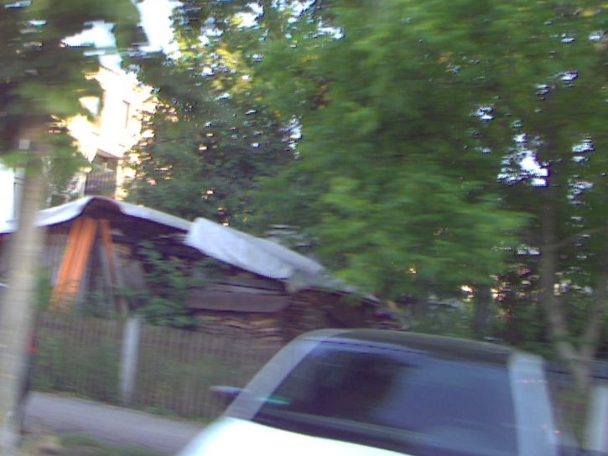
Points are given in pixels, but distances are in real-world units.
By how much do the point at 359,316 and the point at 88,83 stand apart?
1126 centimetres

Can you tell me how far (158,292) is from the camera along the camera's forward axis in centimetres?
1592

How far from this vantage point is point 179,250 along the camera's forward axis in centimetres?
1623

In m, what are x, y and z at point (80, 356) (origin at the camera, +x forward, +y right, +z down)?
(10.54, -2.93, 1.62)

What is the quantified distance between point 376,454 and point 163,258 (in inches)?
505

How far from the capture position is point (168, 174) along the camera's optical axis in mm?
20356

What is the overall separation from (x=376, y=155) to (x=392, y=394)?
5.83 metres

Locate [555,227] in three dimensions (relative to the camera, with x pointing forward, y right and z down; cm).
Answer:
(1345, 370, 3)

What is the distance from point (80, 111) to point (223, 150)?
56.4ft

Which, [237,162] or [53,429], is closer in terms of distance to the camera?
[53,429]

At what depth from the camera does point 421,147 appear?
36.6 ft

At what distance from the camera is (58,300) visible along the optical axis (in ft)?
42.5

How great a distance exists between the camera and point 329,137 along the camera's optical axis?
1105 centimetres

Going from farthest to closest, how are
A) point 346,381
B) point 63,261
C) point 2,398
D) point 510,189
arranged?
1. point 63,261
2. point 510,189
3. point 346,381
4. point 2,398

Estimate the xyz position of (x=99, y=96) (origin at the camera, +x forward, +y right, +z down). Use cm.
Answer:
(576, -144, -90)

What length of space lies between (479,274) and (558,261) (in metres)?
4.78

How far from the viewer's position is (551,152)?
12.2 metres

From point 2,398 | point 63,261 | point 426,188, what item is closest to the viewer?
point 2,398

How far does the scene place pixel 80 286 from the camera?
1363 centimetres

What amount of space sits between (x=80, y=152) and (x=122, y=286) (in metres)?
8.59

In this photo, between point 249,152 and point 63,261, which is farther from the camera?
point 249,152

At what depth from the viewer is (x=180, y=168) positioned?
20803 millimetres
